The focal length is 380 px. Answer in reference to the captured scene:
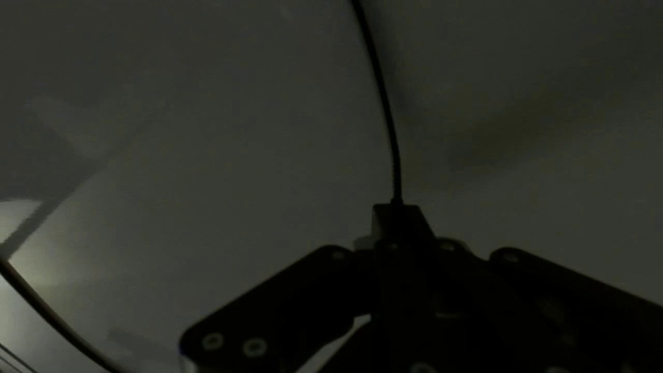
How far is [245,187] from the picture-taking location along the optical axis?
0.186 meters

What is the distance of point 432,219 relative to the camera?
195mm

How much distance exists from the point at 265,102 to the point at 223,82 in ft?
0.060

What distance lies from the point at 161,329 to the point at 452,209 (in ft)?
0.695

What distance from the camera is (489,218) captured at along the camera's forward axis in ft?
0.635

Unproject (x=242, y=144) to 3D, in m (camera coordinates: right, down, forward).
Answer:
(-0.041, -0.020, 0.171)

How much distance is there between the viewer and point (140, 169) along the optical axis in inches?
7.12

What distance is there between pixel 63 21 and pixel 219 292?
0.529 feet

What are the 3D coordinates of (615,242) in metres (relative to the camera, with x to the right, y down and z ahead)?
(0.149, 0.029, 0.201)

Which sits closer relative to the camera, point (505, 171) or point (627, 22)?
point (627, 22)

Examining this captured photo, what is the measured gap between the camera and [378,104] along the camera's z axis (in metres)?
0.157

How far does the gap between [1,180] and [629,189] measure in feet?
0.993

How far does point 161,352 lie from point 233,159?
0.189 m

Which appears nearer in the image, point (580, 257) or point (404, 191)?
point (404, 191)

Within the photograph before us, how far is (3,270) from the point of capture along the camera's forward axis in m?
0.229

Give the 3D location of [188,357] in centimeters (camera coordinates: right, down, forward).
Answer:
(-3.0, 3.5, 7.8)

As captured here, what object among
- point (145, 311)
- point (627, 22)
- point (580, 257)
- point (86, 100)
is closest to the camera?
point (627, 22)

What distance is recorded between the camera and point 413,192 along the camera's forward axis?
0.185 m

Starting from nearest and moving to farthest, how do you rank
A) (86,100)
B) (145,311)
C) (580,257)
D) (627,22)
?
(627,22)
(86,100)
(580,257)
(145,311)

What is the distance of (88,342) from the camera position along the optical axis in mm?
276

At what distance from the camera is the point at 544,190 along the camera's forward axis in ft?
0.596

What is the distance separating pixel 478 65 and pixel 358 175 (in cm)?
6.9

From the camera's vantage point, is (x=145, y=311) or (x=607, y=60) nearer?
(x=607, y=60)
